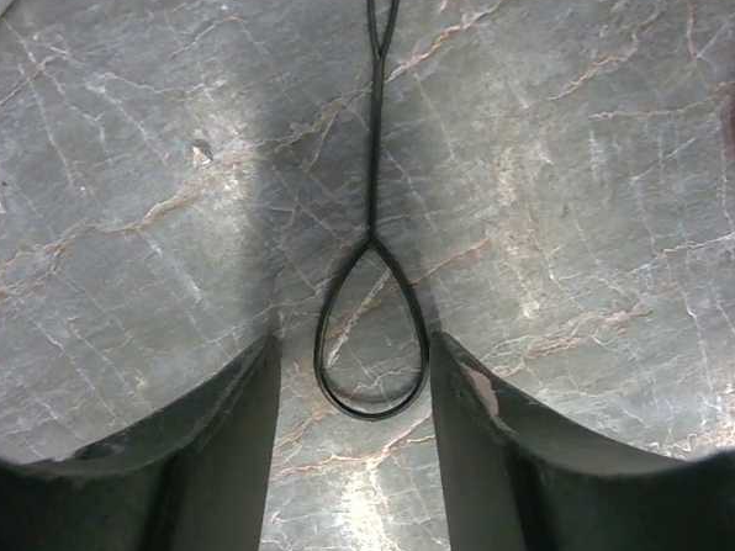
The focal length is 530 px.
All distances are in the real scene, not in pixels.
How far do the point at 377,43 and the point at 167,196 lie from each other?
0.064m

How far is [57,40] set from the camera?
120 mm

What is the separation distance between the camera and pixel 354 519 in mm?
177

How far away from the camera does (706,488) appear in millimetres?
37

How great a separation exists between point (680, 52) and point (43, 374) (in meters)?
0.188

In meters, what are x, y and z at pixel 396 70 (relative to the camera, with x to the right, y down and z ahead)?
(0.007, -0.048, 0.124)

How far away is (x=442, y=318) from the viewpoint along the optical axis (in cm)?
14.9

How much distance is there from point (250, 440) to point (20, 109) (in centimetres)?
9.6

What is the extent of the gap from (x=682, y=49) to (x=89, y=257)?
15.5 centimetres

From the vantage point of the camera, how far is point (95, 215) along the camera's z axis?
13.6 centimetres

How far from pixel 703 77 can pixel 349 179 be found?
0.087 m

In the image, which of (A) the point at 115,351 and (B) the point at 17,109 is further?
(A) the point at 115,351

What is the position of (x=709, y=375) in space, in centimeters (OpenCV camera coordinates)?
(10.1, 2.9, 15.7)

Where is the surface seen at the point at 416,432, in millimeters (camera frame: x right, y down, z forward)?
(15, 48, 164)

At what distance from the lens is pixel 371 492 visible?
0.173 meters

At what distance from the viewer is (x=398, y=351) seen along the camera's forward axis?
6.02 inches

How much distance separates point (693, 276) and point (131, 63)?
6.03 inches

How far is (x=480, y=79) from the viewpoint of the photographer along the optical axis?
0.125 m

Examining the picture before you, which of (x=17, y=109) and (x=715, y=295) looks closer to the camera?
(x=17, y=109)

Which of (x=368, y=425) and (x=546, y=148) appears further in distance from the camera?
(x=368, y=425)

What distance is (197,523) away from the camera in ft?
0.233
